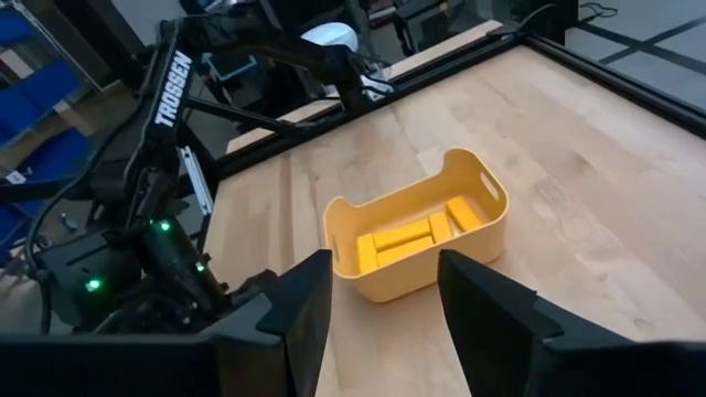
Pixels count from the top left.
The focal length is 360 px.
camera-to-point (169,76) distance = 40 centimeters.
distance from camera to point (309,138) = 78 centimeters.
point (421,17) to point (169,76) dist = 215 centimeters.
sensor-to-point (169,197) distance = 38 centimeters.
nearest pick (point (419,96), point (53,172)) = Point (419,96).
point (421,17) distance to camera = 220 centimeters.
